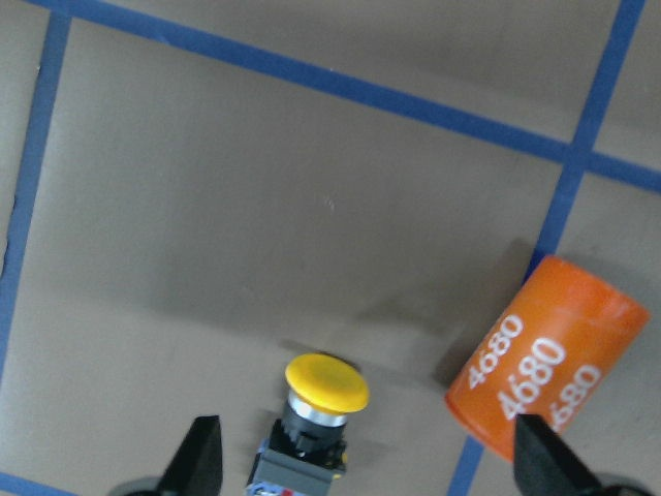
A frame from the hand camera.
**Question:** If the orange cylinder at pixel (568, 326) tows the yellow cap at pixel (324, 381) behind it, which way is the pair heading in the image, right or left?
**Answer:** Right

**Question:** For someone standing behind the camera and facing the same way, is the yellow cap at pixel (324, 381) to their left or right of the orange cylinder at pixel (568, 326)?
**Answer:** Left

